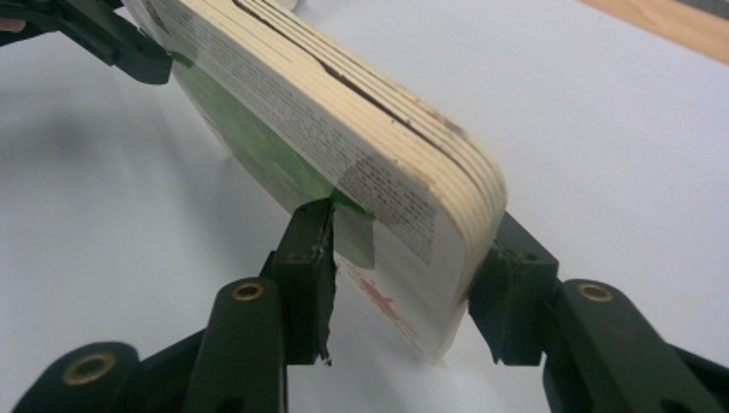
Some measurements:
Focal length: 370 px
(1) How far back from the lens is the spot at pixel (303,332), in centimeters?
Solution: 7.7 centimeters
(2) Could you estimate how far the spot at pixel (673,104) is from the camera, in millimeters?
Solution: 241 millimeters
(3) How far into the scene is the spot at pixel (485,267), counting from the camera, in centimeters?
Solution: 8.3 centimeters
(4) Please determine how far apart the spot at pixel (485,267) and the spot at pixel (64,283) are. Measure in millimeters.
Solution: 224 millimeters
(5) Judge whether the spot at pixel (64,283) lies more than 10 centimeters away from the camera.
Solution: Yes
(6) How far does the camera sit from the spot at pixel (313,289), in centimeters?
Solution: 7.6 centimeters
